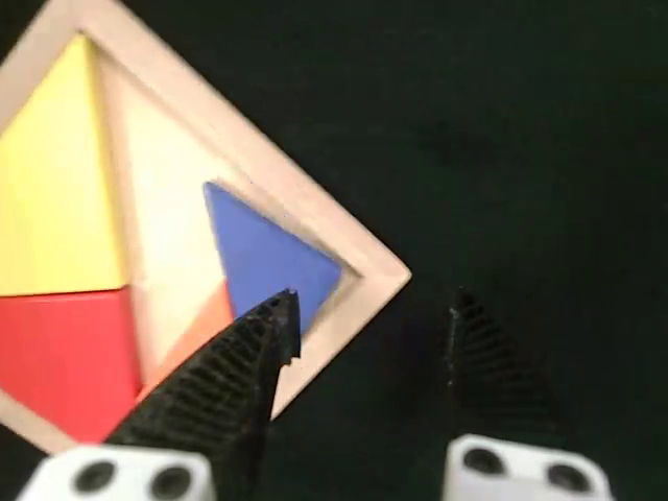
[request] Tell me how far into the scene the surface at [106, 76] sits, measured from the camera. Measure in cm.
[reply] 13.3 centimeters
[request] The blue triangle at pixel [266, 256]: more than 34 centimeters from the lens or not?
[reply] No
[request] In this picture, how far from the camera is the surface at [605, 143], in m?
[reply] 0.147 meters
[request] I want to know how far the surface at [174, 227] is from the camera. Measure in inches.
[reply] 5.7 inches
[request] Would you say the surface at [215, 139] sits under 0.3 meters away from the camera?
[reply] Yes
